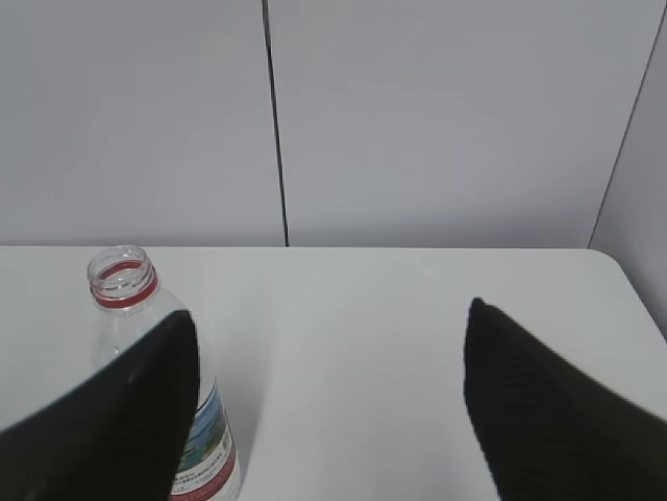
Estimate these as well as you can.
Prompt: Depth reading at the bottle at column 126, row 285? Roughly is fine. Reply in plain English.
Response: The bottle at column 126, row 285 lies at roughly 25 cm from the camera.

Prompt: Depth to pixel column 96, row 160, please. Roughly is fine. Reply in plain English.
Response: The depth of pixel column 96, row 160 is 59 cm.

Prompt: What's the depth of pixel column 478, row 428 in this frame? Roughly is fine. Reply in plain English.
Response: The range from the camera to pixel column 478, row 428 is 11 cm.

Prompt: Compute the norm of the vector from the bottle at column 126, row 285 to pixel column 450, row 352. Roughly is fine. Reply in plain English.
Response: Going straight from the bottle at column 126, row 285 to pixel column 450, row 352 covers 33 cm.

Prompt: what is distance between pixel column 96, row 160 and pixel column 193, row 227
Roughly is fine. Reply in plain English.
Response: Pixel column 96, row 160 and pixel column 193, row 227 are 13 cm apart.

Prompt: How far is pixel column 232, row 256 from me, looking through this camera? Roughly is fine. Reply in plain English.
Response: The z-distance from the camera to pixel column 232, row 256 is 61 cm.

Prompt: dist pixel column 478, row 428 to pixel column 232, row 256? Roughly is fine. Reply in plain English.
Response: Pixel column 478, row 428 and pixel column 232, row 256 are 52 cm apart.

